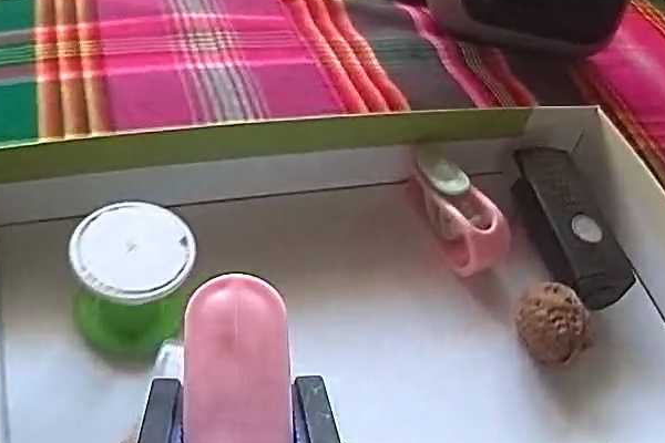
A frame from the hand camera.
> If you were aiming the camera, would you swing it right or left to put the pink clip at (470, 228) dead centre?
A) left B) right
B
> For someone standing behind the camera and facing the same way, is the pink rounded bar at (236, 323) to their left or right of the white lid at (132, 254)?
A) right B) left
A
> Sorting the pink clip and the pink rounded bar by pixel x in descending order, which comes first, the pink clip or the pink rounded bar?
A) the pink rounded bar B) the pink clip
B
> Relative to the white lid, is the camera's pointing error a leftward one?
A) yes B) no
B
> With view-space z negative in front of the camera, would the pink clip or the pink rounded bar have a z of smaller magnitude? Select the pink clip or the pink rounded bar.
A) the pink clip B) the pink rounded bar
B
> In the OpenGL convention, where the camera looks down the negative z axis, which object has the more negative z value, the white lid or the pink rounded bar?
A) the white lid B) the pink rounded bar
A
